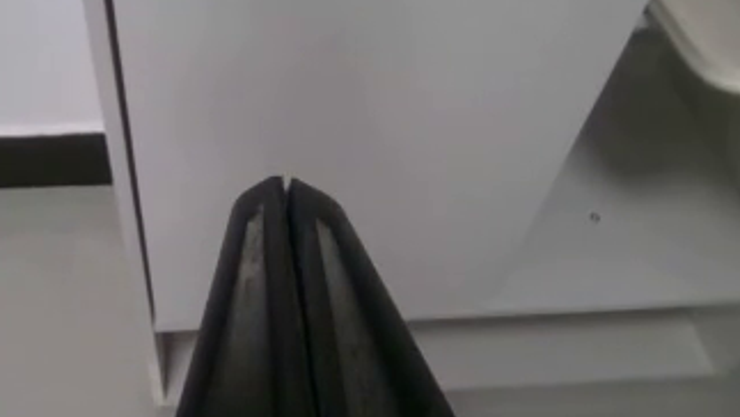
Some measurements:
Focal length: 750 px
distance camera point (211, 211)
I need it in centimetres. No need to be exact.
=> Point (211, 211) sits about 34cm away.
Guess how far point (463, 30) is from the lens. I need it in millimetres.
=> About 289mm from the camera.
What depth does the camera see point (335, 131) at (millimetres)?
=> Roughly 316mm.
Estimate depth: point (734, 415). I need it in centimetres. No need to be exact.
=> Somewhere near 58cm.
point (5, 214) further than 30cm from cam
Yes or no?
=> Yes
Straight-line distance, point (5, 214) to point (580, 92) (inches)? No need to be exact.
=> They're about 17in apart.
